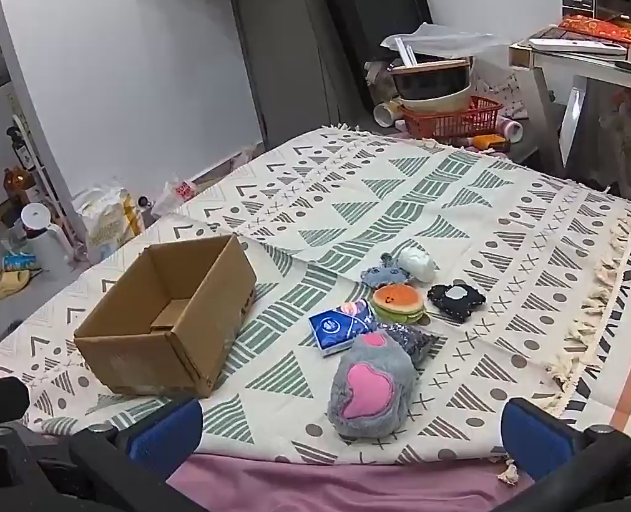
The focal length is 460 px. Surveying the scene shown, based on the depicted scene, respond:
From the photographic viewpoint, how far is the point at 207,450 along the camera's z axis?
0.425m

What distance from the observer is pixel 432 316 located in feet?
1.733

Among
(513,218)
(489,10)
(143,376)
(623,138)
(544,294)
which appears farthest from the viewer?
(489,10)

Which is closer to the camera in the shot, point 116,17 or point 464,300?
point 464,300

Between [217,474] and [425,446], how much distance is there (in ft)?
0.657

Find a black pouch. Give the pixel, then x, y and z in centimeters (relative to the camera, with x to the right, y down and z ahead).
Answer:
(456, 299), at (16.2, 4.9, 51.9)

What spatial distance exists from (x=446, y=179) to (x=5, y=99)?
8.406 ft

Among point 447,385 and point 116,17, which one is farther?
point 116,17

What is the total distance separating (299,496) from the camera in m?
0.391

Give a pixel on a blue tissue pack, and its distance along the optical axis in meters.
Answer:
[334, 329], 0.514 meters

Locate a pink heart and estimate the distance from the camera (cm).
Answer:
[369, 388], 38.8 cm

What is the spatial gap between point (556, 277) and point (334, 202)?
0.388 metres

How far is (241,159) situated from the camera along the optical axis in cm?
197.1

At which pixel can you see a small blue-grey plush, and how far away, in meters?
(384, 271), 0.571 meters

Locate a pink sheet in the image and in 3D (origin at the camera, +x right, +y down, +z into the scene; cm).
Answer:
[337, 485], at (1.8, 20.9, 38.9)

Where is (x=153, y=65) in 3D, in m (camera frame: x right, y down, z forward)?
(-0.627, -0.737, 1.615)

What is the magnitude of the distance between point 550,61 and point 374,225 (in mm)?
403

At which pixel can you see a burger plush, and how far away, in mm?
(398, 302), 505 mm

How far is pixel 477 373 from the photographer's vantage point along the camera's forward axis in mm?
449

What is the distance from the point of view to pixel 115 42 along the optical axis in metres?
1.472

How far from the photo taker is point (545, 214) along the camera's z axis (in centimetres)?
64.1

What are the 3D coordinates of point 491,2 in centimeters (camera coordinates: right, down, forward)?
(45.2, -68.6, 104.9)

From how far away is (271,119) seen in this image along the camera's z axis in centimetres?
201.8
